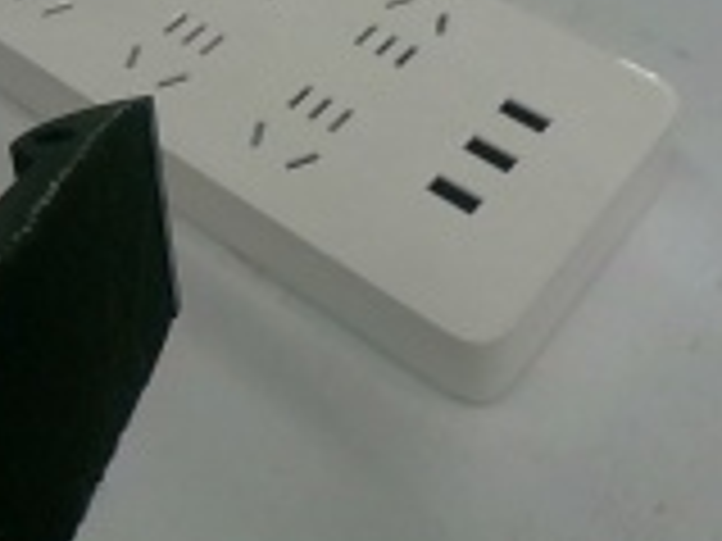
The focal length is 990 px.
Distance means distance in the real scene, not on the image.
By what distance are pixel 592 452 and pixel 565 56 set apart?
9.4 centimetres

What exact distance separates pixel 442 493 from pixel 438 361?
0.03 m

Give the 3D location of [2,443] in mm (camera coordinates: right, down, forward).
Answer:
(-27, 13, 79)

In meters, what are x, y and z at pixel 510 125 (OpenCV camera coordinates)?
(0.035, -0.034, 0.225)

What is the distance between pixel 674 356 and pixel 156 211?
0.15 metres

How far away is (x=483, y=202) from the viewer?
0.21 metres

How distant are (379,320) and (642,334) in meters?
0.06

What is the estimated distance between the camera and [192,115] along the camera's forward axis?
236 mm

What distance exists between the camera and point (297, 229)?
21.6 cm

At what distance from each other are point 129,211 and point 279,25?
6.12 inches

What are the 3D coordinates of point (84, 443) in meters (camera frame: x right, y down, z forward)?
(-0.025, 0.015, 0.093)

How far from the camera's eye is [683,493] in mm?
207

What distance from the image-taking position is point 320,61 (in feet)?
0.79

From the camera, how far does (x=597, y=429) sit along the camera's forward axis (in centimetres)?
21.6

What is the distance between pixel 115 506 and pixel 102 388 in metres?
0.13

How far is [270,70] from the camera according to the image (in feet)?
0.79

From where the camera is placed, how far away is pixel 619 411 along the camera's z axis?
218 millimetres

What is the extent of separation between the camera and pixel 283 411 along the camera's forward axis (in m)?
0.23
